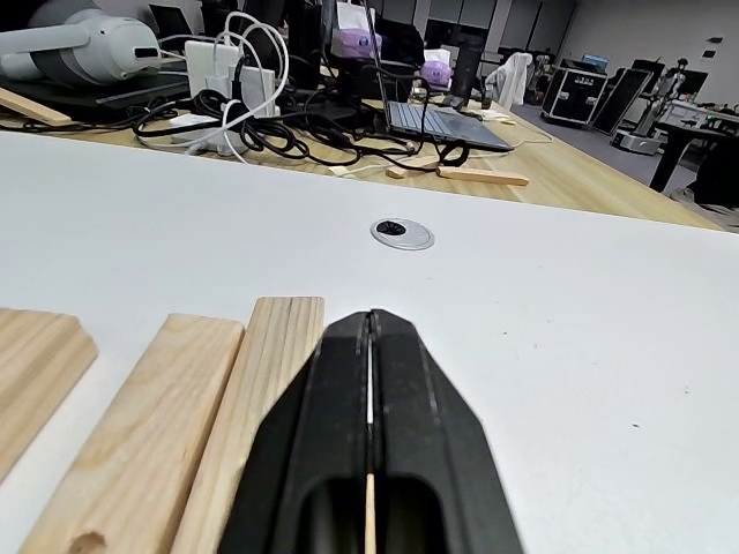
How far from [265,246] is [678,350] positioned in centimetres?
29.0

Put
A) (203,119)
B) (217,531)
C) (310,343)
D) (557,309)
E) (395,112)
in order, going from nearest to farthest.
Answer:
(217,531)
(310,343)
(557,309)
(203,119)
(395,112)

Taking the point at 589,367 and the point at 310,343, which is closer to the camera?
the point at 310,343

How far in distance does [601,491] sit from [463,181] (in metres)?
0.418

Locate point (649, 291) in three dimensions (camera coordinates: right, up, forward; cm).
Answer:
(22.8, 0.5, 28.4)

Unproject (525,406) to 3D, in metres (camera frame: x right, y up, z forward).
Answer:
(0.078, -0.054, 0.174)

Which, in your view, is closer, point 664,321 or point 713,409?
point 713,409

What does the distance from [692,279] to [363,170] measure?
1.203ft

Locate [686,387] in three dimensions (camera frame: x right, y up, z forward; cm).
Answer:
(18.2, -5.2, 20.0)

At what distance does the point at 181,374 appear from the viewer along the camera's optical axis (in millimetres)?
141

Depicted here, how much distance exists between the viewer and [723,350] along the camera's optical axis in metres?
0.232

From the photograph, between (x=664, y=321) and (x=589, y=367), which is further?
(x=664, y=321)

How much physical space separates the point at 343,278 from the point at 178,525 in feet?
0.544

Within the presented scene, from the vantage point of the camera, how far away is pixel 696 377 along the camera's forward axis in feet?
0.681

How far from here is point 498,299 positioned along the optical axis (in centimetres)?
24.7

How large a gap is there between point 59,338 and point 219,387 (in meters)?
0.070

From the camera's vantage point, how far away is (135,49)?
0.509 metres

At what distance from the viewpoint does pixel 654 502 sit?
0.466 ft

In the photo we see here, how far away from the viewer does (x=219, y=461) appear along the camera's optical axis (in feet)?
0.378

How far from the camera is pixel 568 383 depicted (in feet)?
0.624

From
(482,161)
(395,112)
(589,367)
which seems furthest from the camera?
(395,112)

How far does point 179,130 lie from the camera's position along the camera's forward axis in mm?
420

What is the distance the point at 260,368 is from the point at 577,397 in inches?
6.32
